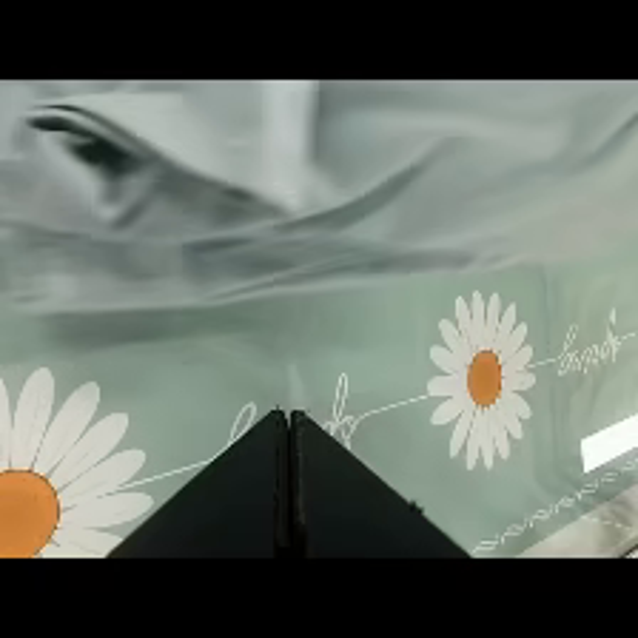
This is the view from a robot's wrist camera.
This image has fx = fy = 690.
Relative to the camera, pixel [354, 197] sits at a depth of 39.2 centimeters.
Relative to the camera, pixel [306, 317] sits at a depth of 36.9 centimeters.
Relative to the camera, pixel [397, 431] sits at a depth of 41.5 centimeters.
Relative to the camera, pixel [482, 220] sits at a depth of 46.7 centimeters.
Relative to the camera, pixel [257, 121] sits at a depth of 34.7 centimeters.
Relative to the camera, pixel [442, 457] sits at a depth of 44.2 centimeters.
